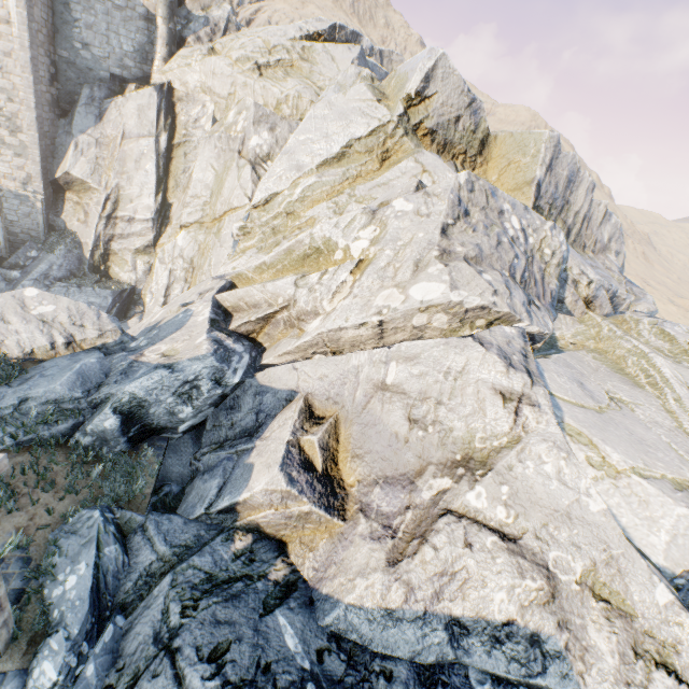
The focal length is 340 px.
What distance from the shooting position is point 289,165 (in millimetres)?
16016

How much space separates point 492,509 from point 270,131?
19957mm

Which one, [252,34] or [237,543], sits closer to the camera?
[237,543]

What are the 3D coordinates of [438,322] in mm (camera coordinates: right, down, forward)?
(2161, -506, 7902)

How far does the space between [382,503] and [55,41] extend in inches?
1310

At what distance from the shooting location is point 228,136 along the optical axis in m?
18.9

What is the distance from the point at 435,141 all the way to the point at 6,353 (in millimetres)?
18030

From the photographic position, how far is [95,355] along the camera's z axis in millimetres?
8953

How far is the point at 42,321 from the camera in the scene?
10.1m

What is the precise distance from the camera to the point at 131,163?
73.8 feet

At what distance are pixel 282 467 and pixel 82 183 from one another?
26.9 meters

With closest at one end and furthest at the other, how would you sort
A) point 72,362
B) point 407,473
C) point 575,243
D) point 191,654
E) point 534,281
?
point 191,654, point 407,473, point 72,362, point 534,281, point 575,243

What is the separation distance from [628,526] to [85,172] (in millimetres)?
31105

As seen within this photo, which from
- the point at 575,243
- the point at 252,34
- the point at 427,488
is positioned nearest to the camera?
the point at 427,488

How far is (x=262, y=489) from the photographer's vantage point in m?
5.50

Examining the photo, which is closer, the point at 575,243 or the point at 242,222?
the point at 242,222

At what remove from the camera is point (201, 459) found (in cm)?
795

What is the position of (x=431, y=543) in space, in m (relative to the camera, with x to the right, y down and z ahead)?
(1.11, 2.55, 4.43)

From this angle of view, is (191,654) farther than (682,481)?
No

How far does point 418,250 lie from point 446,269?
3.45ft

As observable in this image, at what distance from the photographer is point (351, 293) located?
8.15 metres

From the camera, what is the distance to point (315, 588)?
473 centimetres

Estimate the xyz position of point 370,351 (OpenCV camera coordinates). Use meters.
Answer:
(0.55, 0.15, 7.21)
